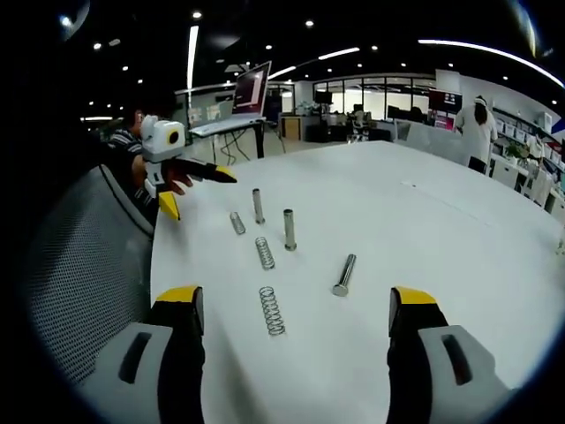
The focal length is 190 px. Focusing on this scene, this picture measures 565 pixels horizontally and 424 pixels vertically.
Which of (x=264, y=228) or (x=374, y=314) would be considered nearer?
(x=374, y=314)

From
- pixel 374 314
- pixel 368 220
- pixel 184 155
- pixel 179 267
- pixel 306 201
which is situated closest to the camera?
pixel 374 314

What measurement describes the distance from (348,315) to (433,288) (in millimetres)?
119

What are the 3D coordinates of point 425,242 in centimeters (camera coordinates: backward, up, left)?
(-24.1, -5.4, -21.8)

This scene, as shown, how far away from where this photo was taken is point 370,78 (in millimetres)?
4076

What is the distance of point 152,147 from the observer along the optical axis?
215 mm

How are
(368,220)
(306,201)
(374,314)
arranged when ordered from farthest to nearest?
1. (306,201)
2. (368,220)
3. (374,314)

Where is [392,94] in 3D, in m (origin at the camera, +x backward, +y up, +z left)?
(-3.827, 3.112, -2.802)

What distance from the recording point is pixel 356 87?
4.543m

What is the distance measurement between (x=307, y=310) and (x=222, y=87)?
20.889 ft

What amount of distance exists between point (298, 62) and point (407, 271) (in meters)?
5.691

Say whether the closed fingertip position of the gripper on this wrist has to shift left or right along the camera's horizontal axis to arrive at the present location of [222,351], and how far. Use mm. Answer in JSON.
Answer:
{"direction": "left", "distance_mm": 68}

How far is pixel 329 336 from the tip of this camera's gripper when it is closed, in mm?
69

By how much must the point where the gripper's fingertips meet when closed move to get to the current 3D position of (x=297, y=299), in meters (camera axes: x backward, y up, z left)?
(-0.061, -0.035, -0.004)

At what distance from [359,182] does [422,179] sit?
235 millimetres

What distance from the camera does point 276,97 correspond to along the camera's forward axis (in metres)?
4.941

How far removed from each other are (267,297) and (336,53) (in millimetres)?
5206

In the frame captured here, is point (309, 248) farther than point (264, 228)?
No

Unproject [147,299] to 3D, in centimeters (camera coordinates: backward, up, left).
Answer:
(-18.9, -13.2, 20.6)

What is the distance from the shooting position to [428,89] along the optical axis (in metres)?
2.908

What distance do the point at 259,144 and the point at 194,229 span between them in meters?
0.712

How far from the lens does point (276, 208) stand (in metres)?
0.365

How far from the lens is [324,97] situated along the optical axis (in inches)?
169.10

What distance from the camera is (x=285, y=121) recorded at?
4653mm

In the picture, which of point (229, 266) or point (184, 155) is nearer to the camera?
point (229, 266)

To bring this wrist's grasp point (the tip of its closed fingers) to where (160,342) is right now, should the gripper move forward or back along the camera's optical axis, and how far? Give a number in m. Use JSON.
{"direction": "back", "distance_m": 0.077}

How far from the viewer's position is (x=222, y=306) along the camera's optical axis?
0.585 feet
